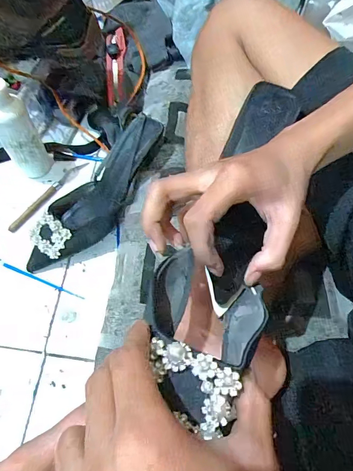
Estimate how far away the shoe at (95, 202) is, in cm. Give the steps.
Edge pixels: (163, 129), (28, 270)
Actual size parallel to the image plane: about 26.6 cm
Size in the image = sqrt((163 - 28)^2 + (270 - 129)^2) = 195 px
Focal length: about 340 px
Depth = focal length * actual size / size in the image = 340 * 26.6 / 195 = 46.4 cm
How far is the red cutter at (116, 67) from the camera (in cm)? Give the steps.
Edge pixels: (116, 29), (116, 106)
Actual size parallel to the image plane: about 12.6 cm
Size in the image = 106 - 29 = 77 px
Depth = focal length * actual size / size in the image = 340 * 12.6 / 77 = 55.6 cm
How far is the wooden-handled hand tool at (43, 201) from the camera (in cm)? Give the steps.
Edge pixels: (10, 232), (84, 163)
Actual size parallel to the image plane: about 14.9 cm
Size in the image = sqrt((84 - 10)^2 + (232 - 163)^2) = 101 px
Depth = focal length * actual size / size in the image = 340 * 14.9 / 101 = 50.2 cm
